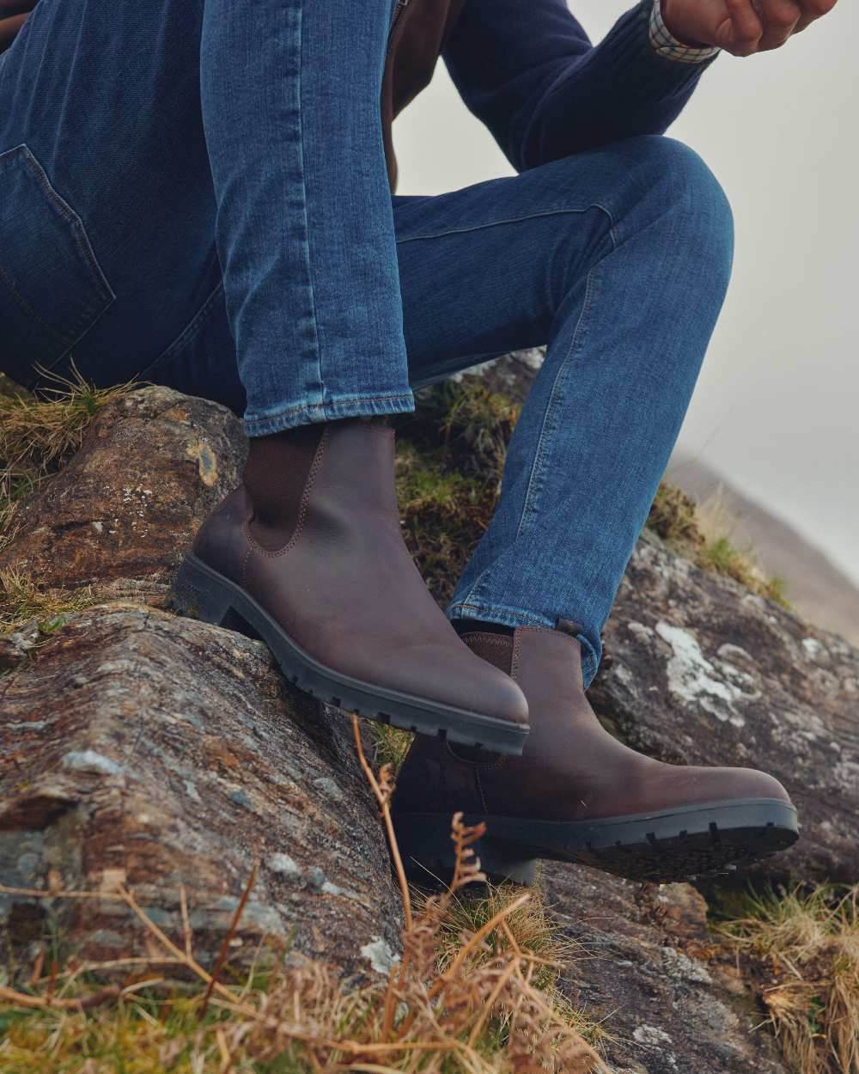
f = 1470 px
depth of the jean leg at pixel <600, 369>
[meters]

1.238 m

